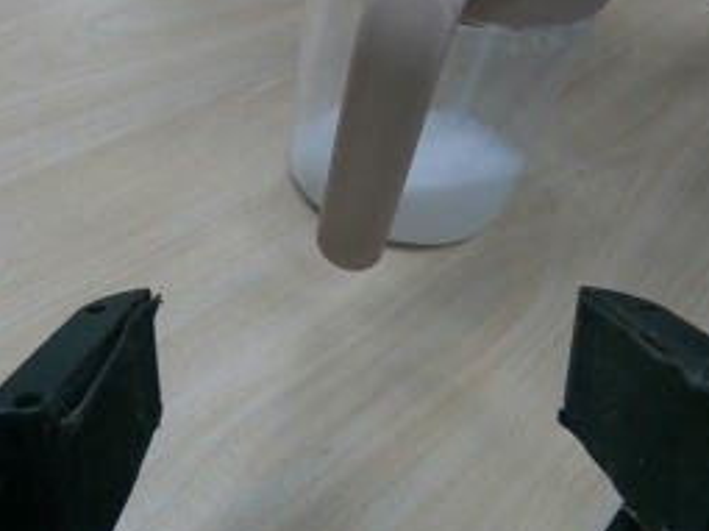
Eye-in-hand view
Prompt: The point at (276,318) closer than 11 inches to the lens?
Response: Yes.

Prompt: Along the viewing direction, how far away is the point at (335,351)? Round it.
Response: Depth: 17 centimetres.

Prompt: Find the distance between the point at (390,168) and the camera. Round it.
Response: The depth is 14 centimetres.

